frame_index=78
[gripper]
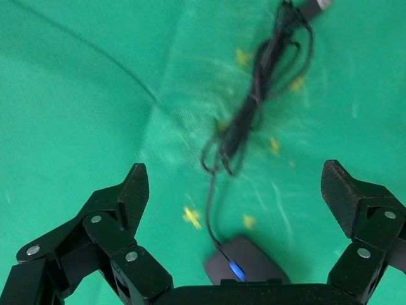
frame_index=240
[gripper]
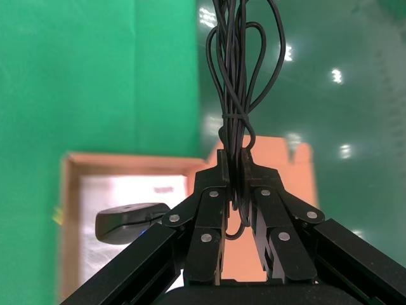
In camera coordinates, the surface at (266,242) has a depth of 9.3 cm.
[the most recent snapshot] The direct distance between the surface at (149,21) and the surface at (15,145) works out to 28.2 cm.
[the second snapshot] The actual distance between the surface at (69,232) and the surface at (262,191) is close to 29.2 cm.
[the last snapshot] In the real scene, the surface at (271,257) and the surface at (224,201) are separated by 3.0 cm, point to point.
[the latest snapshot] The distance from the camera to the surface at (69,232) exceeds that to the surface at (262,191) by 21.5 cm.
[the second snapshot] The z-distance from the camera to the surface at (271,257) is 8.6 cm.
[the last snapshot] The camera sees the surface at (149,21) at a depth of 46.5 cm.
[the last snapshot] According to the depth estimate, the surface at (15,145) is 32.3 cm from the camera.
